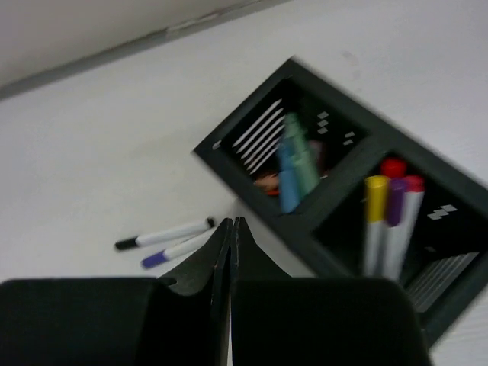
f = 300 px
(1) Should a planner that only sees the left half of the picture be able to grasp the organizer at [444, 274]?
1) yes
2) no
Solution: 2
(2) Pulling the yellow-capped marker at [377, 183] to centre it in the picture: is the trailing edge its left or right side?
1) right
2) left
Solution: 1
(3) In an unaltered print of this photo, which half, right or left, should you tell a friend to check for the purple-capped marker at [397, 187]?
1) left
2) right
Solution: 2
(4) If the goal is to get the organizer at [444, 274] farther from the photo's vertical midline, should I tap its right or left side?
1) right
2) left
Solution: 2
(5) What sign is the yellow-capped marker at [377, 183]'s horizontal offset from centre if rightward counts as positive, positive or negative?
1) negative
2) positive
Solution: 2
